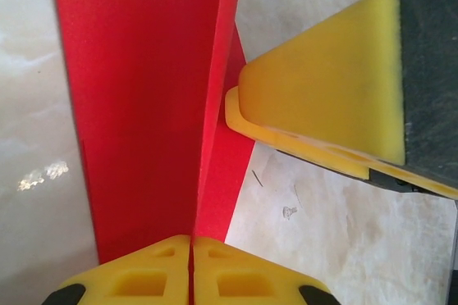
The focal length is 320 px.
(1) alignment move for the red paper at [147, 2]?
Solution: 1.7 cm to the left / 6.4 cm up
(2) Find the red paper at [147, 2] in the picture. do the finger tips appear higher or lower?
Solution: lower
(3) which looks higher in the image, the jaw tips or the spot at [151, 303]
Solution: the jaw tips
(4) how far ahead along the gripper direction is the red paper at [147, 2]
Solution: 5.7 cm
